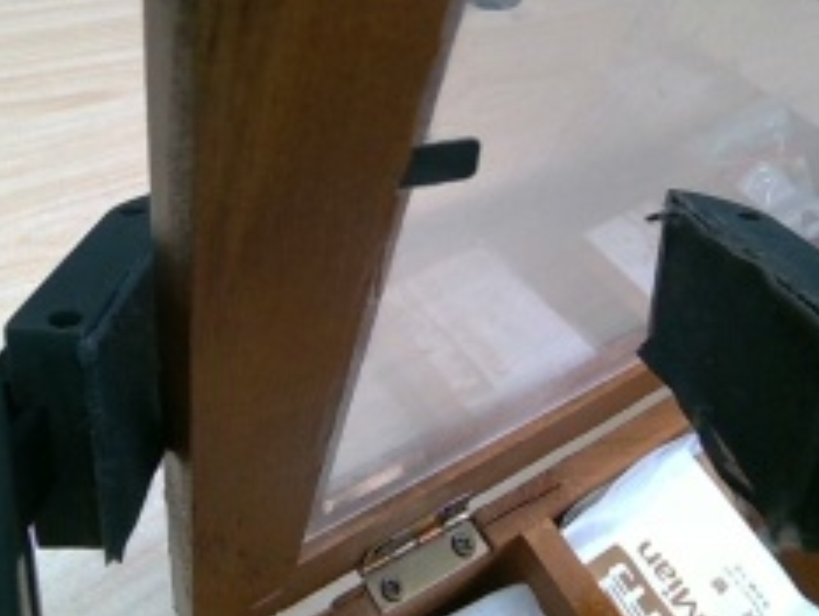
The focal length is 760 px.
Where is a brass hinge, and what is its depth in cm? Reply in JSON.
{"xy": [435, 547], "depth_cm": 13.9}
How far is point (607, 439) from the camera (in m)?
0.161
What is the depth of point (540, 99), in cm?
7.3
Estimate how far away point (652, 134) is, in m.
0.091
